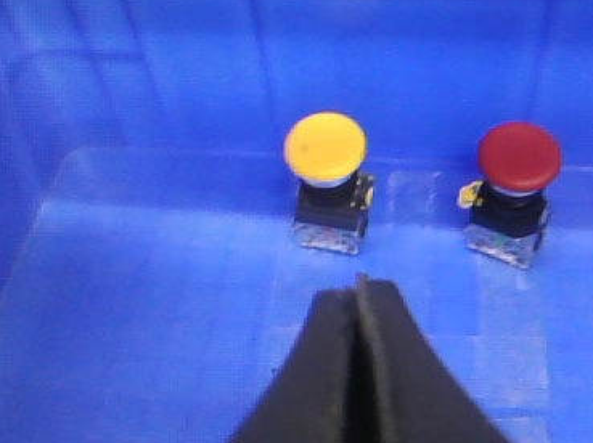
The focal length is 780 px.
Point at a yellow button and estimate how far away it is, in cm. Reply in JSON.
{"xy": [323, 148], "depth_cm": 35.4}
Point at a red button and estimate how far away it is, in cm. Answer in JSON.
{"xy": [519, 154], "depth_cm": 34.9}
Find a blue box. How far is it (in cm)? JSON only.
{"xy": [74, 283], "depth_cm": 40.0}
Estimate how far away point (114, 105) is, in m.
0.430
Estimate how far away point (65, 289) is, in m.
0.398
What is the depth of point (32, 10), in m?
0.383
